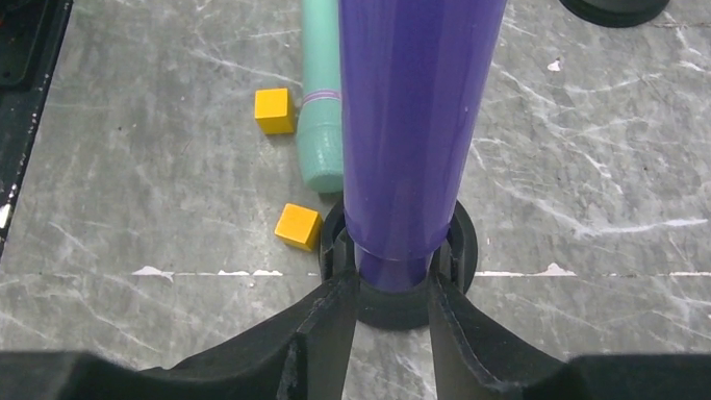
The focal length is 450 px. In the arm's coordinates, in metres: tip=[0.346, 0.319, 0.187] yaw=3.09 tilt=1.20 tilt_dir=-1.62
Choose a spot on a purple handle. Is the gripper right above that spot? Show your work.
Purple handle: pixel (420, 22)
Spot straight below the gripper: (387, 282)
Gap right in the picture ≈ 0.010 m
Gap up in the picture ≈ 0.029 m
Picture right, in the arm's axes = (cos(yaw), sin(yaw)) = (cos(3.09), sin(3.09)) = (-0.999, 0.052)
Picture up, in the arm's axes = (-sin(yaw), cos(yaw)) = (-0.052, -0.999)
Move = gap right * picture right + gap up * picture up = 0.010 * (-0.999, 0.052) + 0.029 * (-0.052, -0.999) = (-0.011, -0.028) m
Goal = tip + move = (0.346, 0.319) + (-0.011, -0.028) = (0.335, 0.291) m
Length of the move = sqrt((-0.011)^2 + (-0.028)^2) = 0.030 m
Lined up (within 0.02 m)? 0.030 >= 0.02, so no
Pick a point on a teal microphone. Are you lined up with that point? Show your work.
Teal microphone: pixel (318, 139)
Spot straight below the gripper: (387, 282)
Gap right in the picture ≈ -0.057 m
Gap up in the picture ≈ 0.130 m
Picture right, in the arm's axes = (cos(yaw), sin(yaw)) = (cos(3.09), sin(3.09)) = (-0.999, 0.052)
Picture up, in the arm's axes = (-sin(yaw), cos(yaw)) = (-0.052, -0.999)
Move = gap right * picture right + gap up * picture up = -0.057 * (-0.999, 0.052) + 0.130 * (-0.052, -0.999) = (0.050, -0.133) m
Goal = tip + move = (0.346, 0.319) + (0.050, -0.133) = (0.396, 0.186) m
Length of the move = sqrt(0.050^2 + (-0.133)^2) = 0.142 m
Lined up (within 0.02 m)? 0.142 >= 0.02, so no
